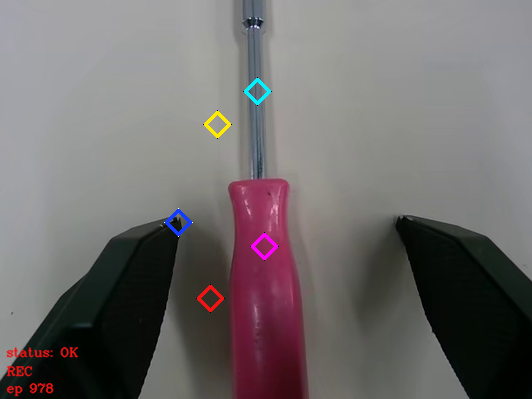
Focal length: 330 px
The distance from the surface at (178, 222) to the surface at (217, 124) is 34 millimeters.
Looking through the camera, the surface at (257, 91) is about 102 millimeters away.
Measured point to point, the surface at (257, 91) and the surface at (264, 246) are 50 millimeters apart.
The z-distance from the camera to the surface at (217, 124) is 103 millimeters.
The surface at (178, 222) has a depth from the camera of 95 millimeters.
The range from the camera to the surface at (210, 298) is 97 millimeters.
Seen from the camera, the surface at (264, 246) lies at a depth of 85 millimeters.
